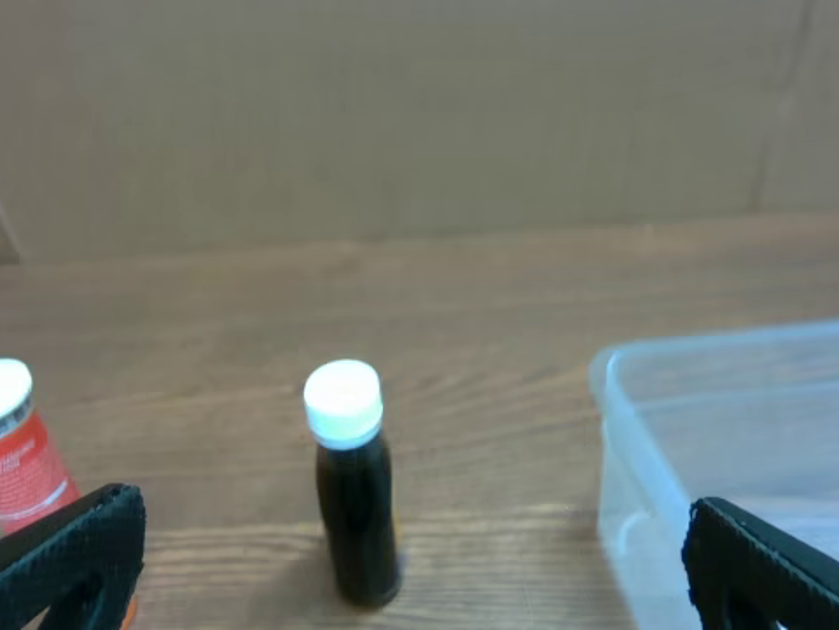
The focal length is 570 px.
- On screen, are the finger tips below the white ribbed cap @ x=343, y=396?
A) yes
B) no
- A
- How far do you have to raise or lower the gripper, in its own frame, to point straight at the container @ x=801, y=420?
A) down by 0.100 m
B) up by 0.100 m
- A
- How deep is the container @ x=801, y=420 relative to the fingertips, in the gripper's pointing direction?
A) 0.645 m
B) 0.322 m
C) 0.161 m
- C
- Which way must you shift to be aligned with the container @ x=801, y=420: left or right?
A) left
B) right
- B
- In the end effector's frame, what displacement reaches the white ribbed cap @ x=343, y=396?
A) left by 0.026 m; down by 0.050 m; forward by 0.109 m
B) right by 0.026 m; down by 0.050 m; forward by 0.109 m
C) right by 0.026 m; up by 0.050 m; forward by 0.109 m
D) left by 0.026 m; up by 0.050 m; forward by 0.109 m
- A
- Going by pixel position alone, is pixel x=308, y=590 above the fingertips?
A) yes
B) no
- B
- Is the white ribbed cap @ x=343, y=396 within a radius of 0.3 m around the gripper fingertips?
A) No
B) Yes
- B
